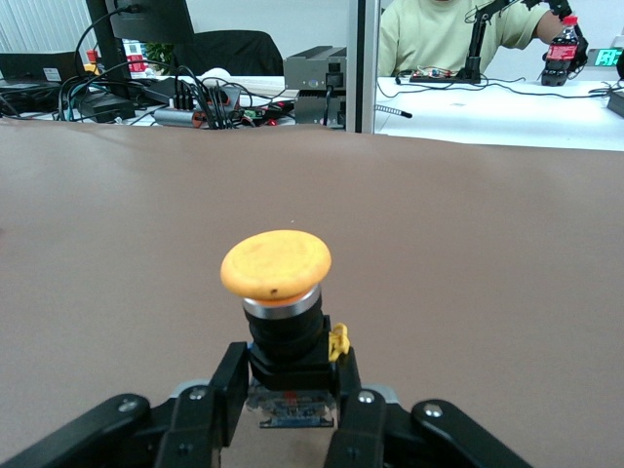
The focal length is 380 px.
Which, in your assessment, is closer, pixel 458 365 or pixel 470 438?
pixel 470 438

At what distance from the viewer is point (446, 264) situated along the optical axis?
30.3 centimetres

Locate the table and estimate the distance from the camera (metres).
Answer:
(487,253), 0.315 metres

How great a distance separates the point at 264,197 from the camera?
421 millimetres

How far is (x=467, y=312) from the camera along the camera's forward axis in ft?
0.837

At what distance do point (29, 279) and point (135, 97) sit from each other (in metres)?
0.809

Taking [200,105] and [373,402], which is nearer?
[373,402]

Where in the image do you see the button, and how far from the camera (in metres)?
(281, 293), 0.116 metres

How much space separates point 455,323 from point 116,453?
205 mm

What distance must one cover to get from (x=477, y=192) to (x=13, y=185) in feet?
1.863

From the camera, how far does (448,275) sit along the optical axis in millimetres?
291

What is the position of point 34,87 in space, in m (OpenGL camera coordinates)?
(-0.696, 0.375, -0.930)

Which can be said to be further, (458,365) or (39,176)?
(39,176)

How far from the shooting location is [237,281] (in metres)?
0.120

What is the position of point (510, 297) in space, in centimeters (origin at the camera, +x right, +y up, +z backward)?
(13.9, -4.2, -26.7)

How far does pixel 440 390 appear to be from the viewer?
0.665ft

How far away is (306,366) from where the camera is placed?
135 mm

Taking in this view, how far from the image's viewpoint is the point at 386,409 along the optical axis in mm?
113

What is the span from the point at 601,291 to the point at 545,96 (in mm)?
800
